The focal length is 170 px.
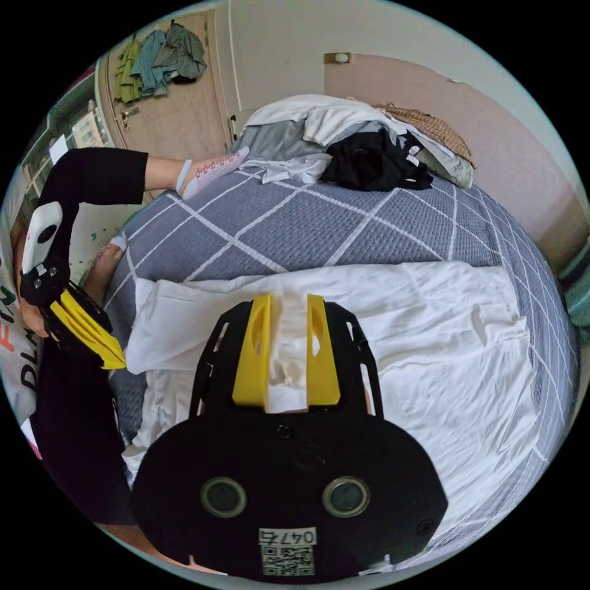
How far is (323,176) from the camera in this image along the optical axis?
1.036ft

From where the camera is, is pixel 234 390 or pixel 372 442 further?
pixel 234 390

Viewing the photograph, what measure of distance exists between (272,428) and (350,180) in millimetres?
384

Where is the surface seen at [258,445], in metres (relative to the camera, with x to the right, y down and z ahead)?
(-0.012, 0.044, 0.040)

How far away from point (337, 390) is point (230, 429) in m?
0.043

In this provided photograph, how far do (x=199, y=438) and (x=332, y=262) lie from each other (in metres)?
0.218

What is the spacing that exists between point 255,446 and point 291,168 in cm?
46.0

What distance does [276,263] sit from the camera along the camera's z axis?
0.748 feet

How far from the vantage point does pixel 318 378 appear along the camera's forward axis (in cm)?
6.8

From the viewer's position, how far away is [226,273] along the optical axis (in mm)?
227

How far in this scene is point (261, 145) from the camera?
40.0cm

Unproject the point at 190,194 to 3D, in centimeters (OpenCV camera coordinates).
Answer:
(-28.4, -27.6, 35.3)

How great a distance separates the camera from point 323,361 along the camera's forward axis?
74 millimetres

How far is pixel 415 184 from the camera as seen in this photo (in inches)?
11.87

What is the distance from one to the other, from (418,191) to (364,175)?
15.6 cm

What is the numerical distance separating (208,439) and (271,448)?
2.1 centimetres

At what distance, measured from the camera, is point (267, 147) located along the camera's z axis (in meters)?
0.394

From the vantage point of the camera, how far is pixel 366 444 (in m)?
0.040

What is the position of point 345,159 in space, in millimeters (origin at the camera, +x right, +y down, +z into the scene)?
(101, -292, 281)
